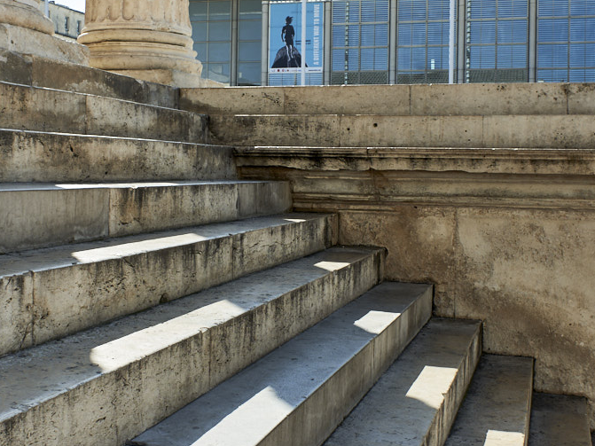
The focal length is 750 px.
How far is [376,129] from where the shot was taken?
5.36 m

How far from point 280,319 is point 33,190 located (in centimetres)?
113

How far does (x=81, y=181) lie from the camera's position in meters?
3.77

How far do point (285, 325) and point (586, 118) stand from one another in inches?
108

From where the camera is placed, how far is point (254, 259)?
390 centimetres

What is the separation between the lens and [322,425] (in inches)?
105

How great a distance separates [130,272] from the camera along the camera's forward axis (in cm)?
277

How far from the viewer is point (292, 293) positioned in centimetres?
331

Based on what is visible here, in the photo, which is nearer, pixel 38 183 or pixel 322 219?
pixel 38 183

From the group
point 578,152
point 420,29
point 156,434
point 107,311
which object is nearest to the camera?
point 156,434

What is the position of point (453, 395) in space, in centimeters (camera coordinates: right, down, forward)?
(74, 81, 353)

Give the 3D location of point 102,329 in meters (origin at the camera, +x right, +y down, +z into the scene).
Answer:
(-0.66, 0.36, 2.52)

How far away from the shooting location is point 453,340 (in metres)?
4.36

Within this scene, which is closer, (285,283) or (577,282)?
(285,283)

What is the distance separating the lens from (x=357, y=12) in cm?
2408

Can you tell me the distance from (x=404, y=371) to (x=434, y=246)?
172 cm

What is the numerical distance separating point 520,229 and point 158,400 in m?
3.35

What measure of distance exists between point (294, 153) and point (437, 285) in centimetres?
135

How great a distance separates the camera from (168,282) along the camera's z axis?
3019 mm

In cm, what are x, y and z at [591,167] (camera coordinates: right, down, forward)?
(179, -34, 455)

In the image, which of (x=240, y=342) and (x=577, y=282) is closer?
(x=240, y=342)

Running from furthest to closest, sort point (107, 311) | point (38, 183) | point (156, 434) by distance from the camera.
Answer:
point (38, 183) → point (107, 311) → point (156, 434)

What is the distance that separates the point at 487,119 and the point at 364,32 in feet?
65.2
